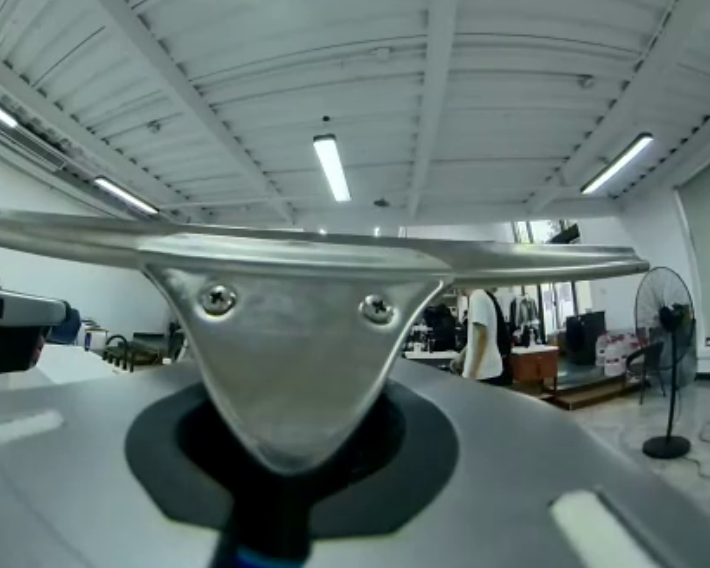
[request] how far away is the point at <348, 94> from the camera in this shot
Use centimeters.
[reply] That's 173.6 cm.
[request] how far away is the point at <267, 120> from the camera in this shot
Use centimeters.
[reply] That's 198.6 cm.
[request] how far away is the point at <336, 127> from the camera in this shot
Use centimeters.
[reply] That's 214.4 cm.
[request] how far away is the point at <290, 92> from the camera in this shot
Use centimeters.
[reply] That's 167.4 cm.
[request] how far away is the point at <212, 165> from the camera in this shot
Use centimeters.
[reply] That's 270.9 cm.
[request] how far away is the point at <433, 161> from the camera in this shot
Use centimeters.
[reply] That's 276.8 cm.
